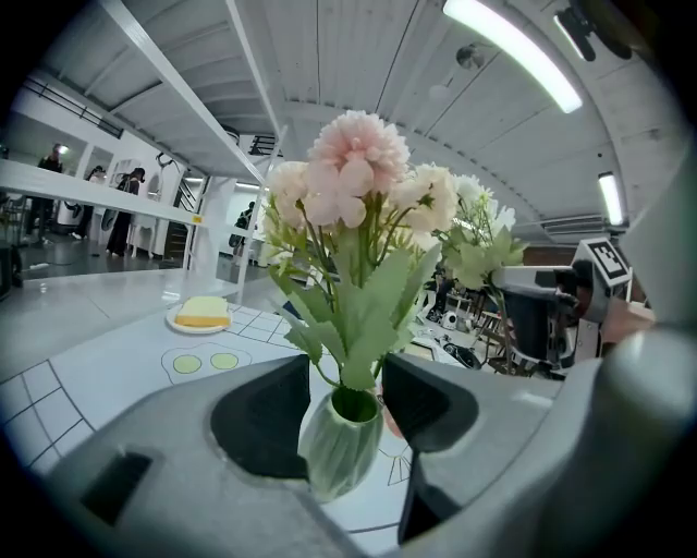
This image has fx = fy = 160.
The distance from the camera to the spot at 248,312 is 43 cm.
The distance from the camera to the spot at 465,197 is 20 cm.
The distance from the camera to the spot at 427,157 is 212 cm.
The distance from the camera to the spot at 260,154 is 339 cm.
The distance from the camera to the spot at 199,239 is 115 cm.
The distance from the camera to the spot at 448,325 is 352 cm.
